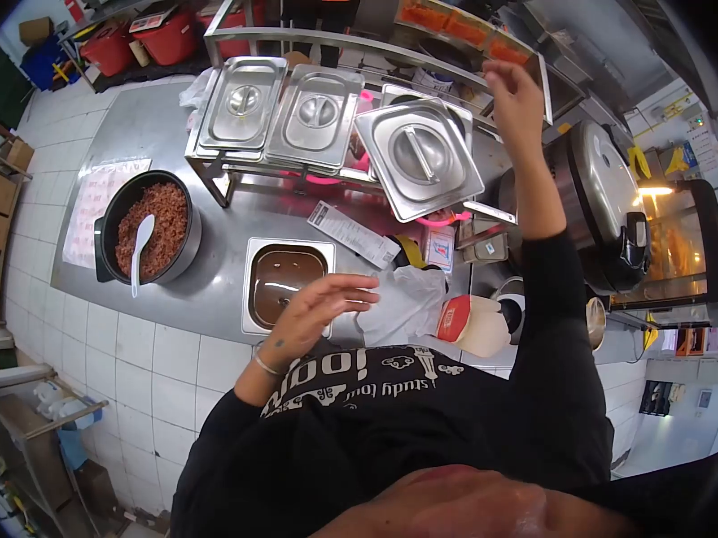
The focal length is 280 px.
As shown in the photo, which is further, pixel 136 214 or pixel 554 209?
pixel 136 214

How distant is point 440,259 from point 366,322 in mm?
225

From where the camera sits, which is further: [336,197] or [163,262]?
[336,197]

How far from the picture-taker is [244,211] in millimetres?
583

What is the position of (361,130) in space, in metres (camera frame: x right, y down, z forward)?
(0.005, -0.203, 0.367)

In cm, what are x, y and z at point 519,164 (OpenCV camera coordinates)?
(18.9, -12.2, 26.4)

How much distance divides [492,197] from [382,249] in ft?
1.25

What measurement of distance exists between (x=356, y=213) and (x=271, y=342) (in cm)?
48.3

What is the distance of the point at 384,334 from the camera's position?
0.58m

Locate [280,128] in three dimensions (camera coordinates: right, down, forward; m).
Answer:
(-0.110, -0.204, 0.348)

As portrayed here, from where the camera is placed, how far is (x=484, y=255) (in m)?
0.60

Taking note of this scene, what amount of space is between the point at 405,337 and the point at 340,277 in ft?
1.10

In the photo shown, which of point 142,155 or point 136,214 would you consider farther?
point 142,155

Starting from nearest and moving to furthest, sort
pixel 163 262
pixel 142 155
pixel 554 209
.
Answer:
pixel 554 209
pixel 163 262
pixel 142 155

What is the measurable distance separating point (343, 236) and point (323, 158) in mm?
241

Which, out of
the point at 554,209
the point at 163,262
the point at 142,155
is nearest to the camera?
the point at 554,209

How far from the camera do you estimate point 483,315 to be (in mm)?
562

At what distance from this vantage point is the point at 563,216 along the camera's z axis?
0.26 metres

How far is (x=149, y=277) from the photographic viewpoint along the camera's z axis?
426mm

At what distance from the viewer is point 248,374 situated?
0.32 m

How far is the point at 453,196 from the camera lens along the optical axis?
0.40m

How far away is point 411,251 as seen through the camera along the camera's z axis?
0.61 metres

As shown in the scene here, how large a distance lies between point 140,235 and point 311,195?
44.2 cm
